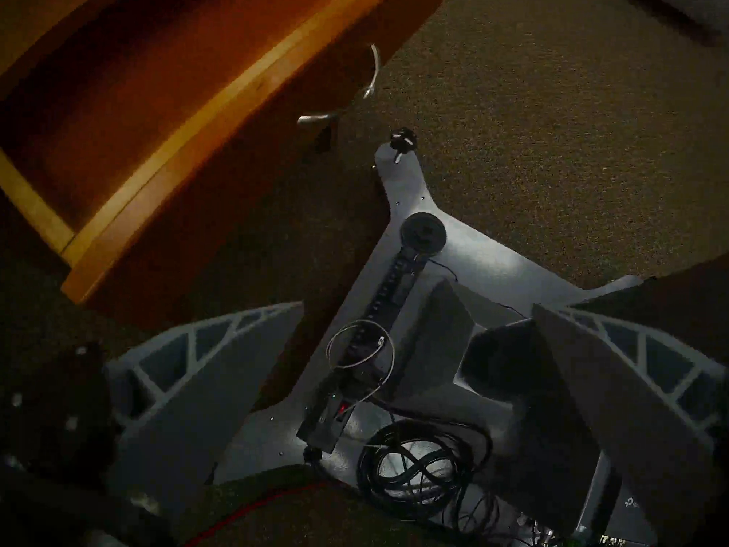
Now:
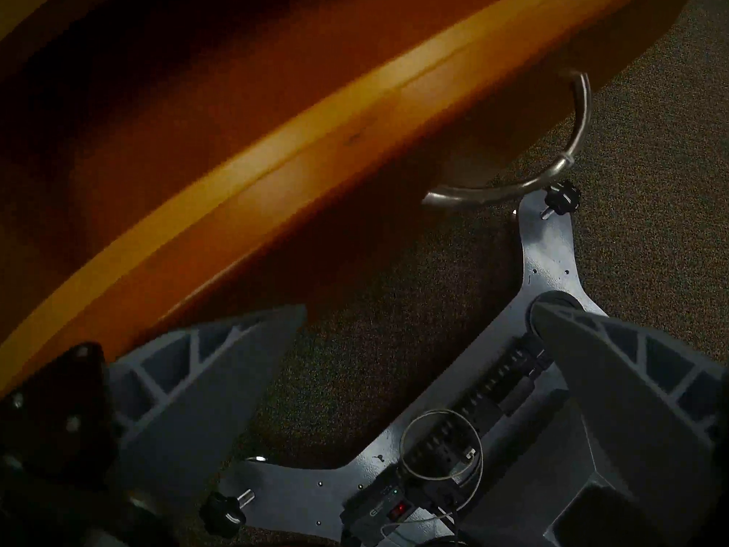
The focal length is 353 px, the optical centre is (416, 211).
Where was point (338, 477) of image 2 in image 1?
[284, 407]
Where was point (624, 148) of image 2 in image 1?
[453, 98]
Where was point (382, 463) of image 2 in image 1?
[318, 381]
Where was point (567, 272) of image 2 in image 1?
[423, 198]
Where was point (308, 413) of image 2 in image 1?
hidden
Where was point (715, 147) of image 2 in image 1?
[527, 83]
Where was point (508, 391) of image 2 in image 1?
[397, 289]
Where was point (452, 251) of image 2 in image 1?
[332, 208]
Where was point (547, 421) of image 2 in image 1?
[434, 305]
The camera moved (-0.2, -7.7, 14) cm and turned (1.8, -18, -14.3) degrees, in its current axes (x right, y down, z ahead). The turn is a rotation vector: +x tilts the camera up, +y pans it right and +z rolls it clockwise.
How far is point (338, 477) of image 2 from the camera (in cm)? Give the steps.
Match in image 1: (284, 407)
Lens distortion: too large to triangulate
Depth by eye ≈ 46.1 cm
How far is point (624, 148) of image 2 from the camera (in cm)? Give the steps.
Match in image 1: (453, 98)
Lens distortion: too large to triangulate
Depth by eye ≈ 82.6 cm
